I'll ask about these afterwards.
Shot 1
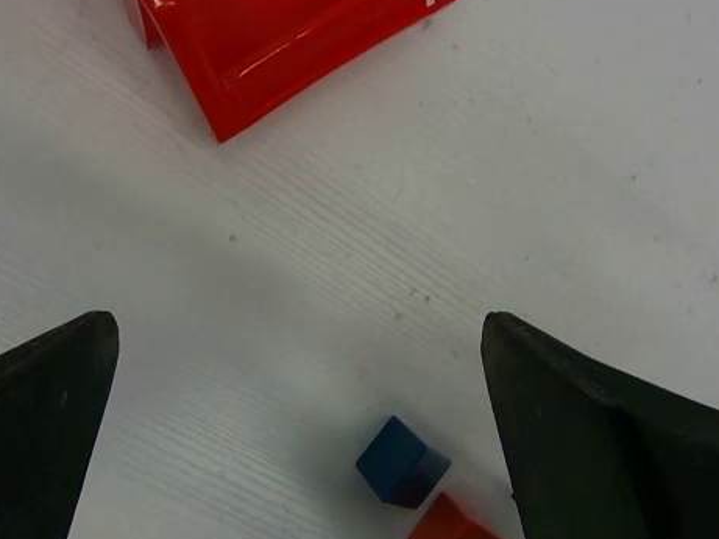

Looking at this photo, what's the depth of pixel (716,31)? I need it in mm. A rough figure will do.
319 millimeters
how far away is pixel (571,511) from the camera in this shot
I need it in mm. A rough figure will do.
101 millimeters
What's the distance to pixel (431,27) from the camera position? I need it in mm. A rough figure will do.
277 millimeters
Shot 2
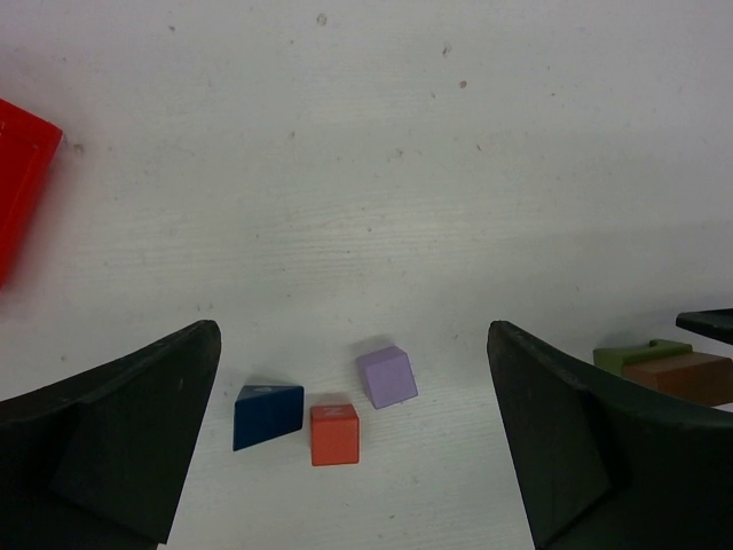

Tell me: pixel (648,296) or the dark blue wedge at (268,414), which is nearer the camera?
the dark blue wedge at (268,414)
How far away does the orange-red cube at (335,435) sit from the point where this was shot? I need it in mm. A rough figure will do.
276 millimeters
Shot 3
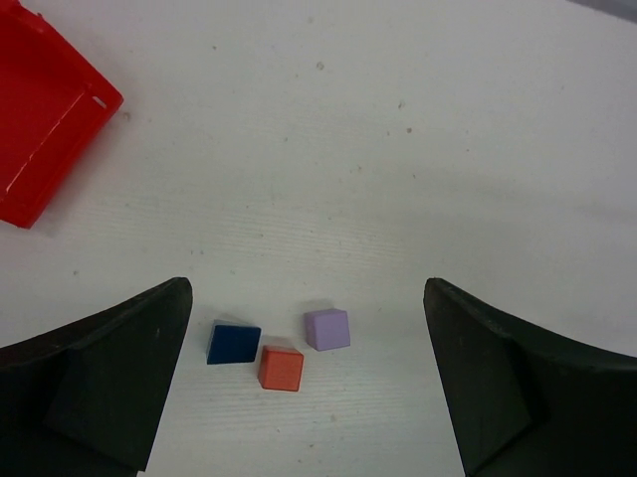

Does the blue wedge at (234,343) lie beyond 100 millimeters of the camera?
yes
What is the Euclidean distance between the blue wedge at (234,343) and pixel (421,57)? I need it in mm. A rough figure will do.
339 millimeters
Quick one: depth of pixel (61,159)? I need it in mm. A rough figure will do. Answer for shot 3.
269 millimeters
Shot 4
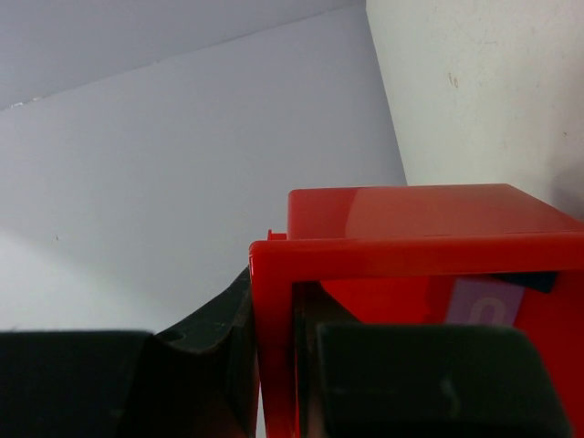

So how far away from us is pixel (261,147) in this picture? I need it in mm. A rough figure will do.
581 millimeters
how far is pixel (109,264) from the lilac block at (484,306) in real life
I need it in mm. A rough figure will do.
668 millimeters
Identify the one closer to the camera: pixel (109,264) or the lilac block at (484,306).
the lilac block at (484,306)
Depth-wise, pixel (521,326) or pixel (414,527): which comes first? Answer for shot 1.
pixel (521,326)
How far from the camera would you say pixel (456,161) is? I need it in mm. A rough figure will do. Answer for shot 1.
286 millimeters
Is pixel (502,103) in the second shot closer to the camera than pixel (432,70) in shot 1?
no
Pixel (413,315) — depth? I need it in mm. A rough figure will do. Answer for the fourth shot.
165 millimeters
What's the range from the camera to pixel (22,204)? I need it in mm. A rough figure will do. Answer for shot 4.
672 millimeters
